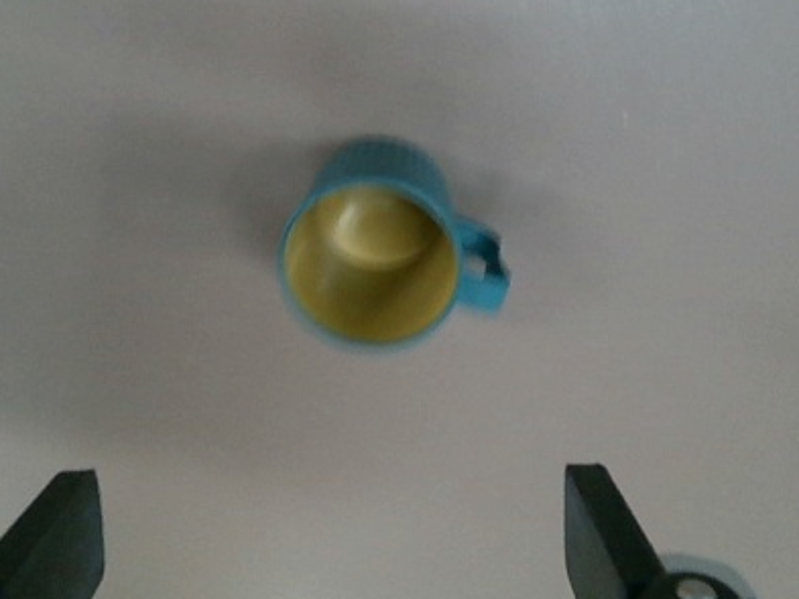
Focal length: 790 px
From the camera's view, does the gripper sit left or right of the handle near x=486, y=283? left
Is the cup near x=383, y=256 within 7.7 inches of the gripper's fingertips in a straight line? no
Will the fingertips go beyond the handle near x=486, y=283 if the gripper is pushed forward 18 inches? yes
